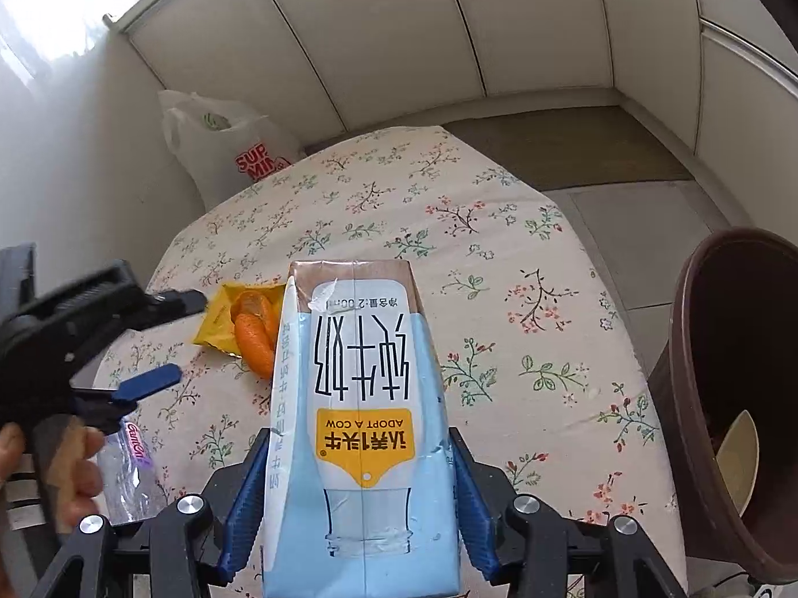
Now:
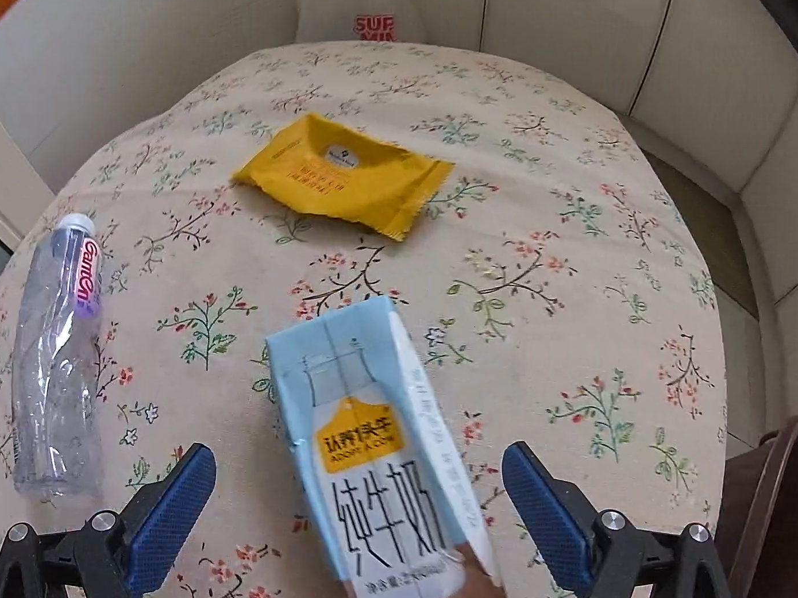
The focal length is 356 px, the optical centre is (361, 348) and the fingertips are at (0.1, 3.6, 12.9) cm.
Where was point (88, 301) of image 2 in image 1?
[144, 457]
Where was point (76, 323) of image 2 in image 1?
[141, 473]
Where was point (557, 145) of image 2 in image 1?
[387, 200]
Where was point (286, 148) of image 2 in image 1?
[219, 313]
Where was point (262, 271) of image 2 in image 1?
[234, 399]
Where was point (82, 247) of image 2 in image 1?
[126, 429]
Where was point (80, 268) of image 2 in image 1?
[130, 441]
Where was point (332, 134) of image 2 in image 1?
[239, 294]
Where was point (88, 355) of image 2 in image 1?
[156, 491]
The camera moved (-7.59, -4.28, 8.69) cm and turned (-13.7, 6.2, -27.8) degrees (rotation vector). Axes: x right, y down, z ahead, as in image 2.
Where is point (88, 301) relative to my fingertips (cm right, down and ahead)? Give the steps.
Same point in image 1: (144, 457)
Lens distortion: too large to triangulate
Estimated depth ~ 15.1 cm
Right of the camera ~ -15.0 cm
Down from the camera ~ -2.6 cm
Offset = (right, down, depth) - fingertips = (-15.0, -2.6, 15.1) - (0.1, 3.6, 12.9) = (-15.1, -6.2, 2.2) cm
Between the fingers? no
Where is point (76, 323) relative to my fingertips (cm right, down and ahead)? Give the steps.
Same point in image 1: (141, 473)
Lens distortion: too large to triangulate
Estimated depth ~ 13.9 cm
Right of the camera ~ -14.7 cm
Down from the camera ~ -1.3 cm
Offset = (right, down, depth) - fingertips = (-14.7, -1.3, 13.9) - (0.1, 3.6, 12.9) = (-14.8, -4.9, 1.0) cm
Between the fingers? no
